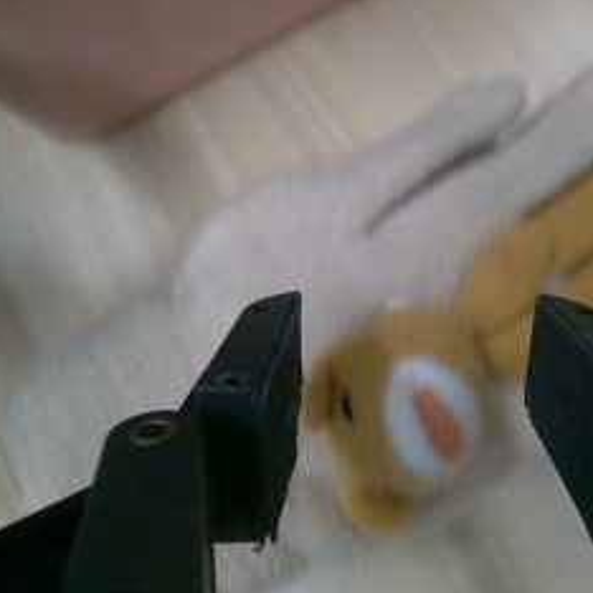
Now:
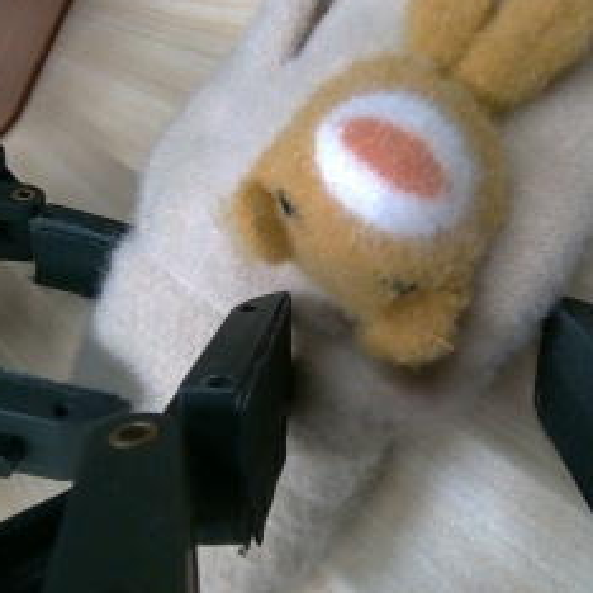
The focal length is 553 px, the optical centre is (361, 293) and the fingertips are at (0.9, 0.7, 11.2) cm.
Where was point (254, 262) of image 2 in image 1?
out of view
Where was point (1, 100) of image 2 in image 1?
[110, 109]
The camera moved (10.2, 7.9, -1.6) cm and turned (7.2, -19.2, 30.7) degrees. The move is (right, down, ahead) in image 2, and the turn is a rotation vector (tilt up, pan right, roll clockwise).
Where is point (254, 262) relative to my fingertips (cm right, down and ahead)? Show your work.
In image 1: out of view, so can't triangulate
Depth by eye ≈ 10.4 cm
Right of the camera = (x − centre x) × depth / focal length = (254 − 361) × 10.4 / 553 = -2.0 cm
Down from the camera = (y − centre y) × depth / focal length = (262 − 293) × 10.4 / 553 = -0.6 cm
From the fingertips = (right, down, depth) − fingertips = (-2.0, -0.6, 10.4) − (0.9, 0.7, 11.2) = (-2.9, -1.3, -0.8) cm
Between the fingers? maybe
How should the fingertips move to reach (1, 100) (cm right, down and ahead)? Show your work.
In image 1: (110, 109)
Lens distortion: small
With the camera's turn undone = (110, 109) rotated by (-7.2, 19.2, -30.7) degrees = (273, 284)
Disparity in x = 273 − 1 = 272 px
Pixels from centre = 273 − 361 = -88 px
Depth = (focal length × move right − pixels from centre × move ahead) / disparity = (553 × 10.2 − (-88) × (-1.6)) / 272 = (5640.6 − 140.8) / 272 = 5499.8 / 272 = 20.2 cm
Right of the camera ≈ -13.3 cm
Down from the camera ≈ -7.2 cm
From the fingertips = (right, down, depth) − fingertips = (-13.3, -7.2, 20.2) − (0.9, 0.7, 11.2) = (-14.2, -7.9, 9.0) cm
Between the fingers? no
